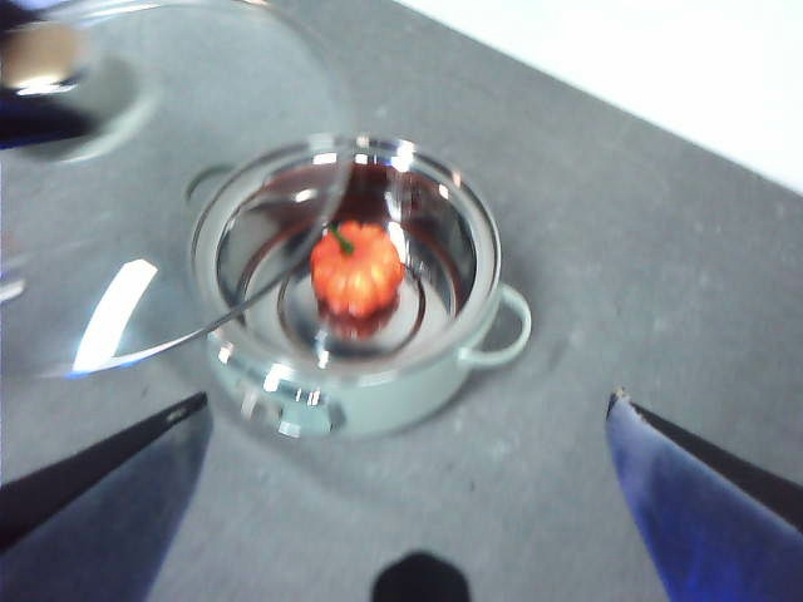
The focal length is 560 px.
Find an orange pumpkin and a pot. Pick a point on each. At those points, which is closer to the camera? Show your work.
Orange pumpkin: pixel (358, 266), depth ≈ 45.3 cm
Pot: pixel (378, 401), depth ≈ 40.6 cm
Compare the depths: 40.6 < 45.3
Closer to the camera: pot
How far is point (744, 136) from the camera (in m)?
0.67
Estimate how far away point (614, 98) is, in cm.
73.3
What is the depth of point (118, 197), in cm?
61.3
